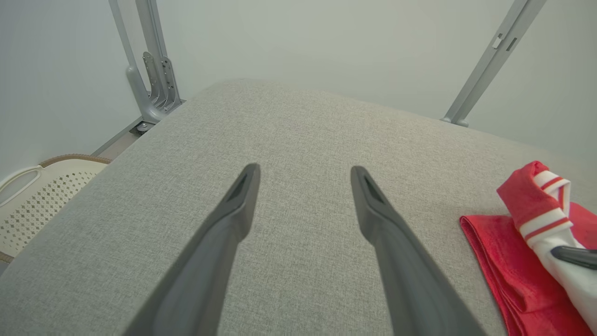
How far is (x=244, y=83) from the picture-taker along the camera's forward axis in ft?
1.483

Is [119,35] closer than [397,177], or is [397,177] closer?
[397,177]

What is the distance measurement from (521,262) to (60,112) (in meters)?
0.831

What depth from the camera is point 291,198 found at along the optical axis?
25.4cm

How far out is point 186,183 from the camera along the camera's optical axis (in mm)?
255

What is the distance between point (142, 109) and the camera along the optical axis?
71.0 centimetres

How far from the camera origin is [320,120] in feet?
1.219

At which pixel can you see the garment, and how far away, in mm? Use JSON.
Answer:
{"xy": [513, 261], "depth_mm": 219}

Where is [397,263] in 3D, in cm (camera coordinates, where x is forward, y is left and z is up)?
(6.9, -3.1, -3.1)

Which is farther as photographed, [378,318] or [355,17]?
[355,17]

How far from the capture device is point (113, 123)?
2.072 ft

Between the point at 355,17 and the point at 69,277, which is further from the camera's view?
the point at 355,17

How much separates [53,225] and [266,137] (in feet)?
0.801

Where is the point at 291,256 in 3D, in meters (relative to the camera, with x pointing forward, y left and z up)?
(0.211, 0.006, -0.089)

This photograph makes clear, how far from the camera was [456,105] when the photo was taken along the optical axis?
0.706 metres

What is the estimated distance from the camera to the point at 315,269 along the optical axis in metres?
0.205

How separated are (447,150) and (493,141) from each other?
127mm

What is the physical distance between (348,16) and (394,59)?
177mm
